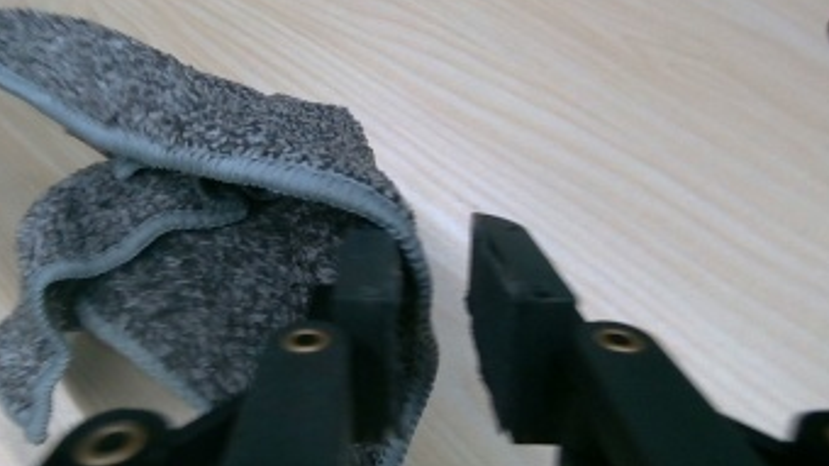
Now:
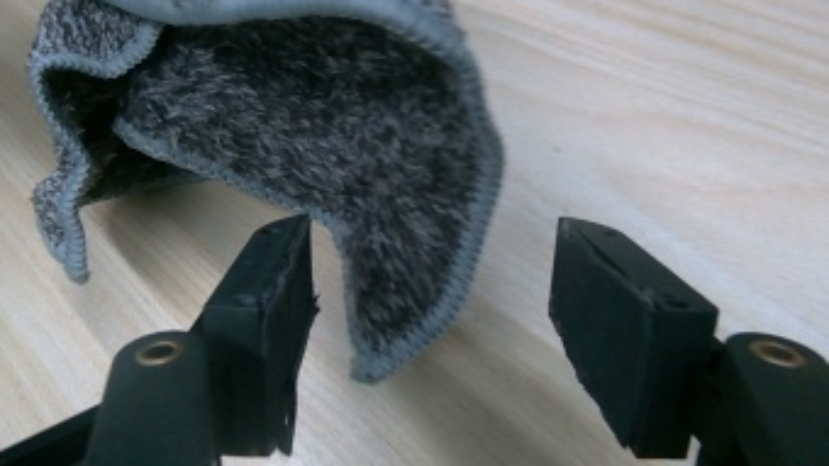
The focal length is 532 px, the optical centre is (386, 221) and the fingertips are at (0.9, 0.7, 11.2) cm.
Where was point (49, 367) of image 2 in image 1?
out of view
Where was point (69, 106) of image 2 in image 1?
[54, 302]
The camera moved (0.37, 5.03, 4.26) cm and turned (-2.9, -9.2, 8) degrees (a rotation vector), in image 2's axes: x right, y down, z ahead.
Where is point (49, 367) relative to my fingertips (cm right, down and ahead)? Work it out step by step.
Match in image 1: out of view, so can't triangulate
Depth by eye ~ 14.9 cm
Right of the camera = (x - centre x) * depth / focal length = (49 - 386) * 14.9 / 532 = -9.4 cm
Down from the camera = (y - centre y) * depth / focal length = (367 - 221) * 14.9 / 532 = 4.1 cm
Offset = (right, down, depth) - fingertips = (-9.4, 4.1, 14.9) - (0.9, 0.7, 11.2) = (-10.3, 3.4, 3.7) cm
Between the fingers? no
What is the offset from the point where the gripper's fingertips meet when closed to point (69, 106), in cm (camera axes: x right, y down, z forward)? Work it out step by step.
Match in image 1: (54, 302)
Lens distortion: small
Corrected for the turn = (54, 302) rotated by (2.9, 9.2, -8) degrees = (176, 305)
Shift in y = 305 - 106 = 199 px
Pixels from centre = 305 - 221 = 84 px
Depth = (focal length * move down - pixels from centre * move ahead) / shift = (532 * 5.03 - 84 * 4.26) / 199 = (2675.96 - 357.84) / 199 = 2318.12 / 199 = 11.6 cm
Right of the camera = (x - centre x) * depth / focal length = (69 - 386) * 11.6 / 532 = -6.9 cm
Down from the camera = (y - centre y) * depth / focal length = (106 - 221) * 11.6 / 532 = -2.5 cm
Offset = (right, down, depth) - fingertips = (-6.9, -2.5, 11.6) - (0.9, 0.7, 11.2) = (-7.8, -3.2, 0.4) cm
Between the fingers? no
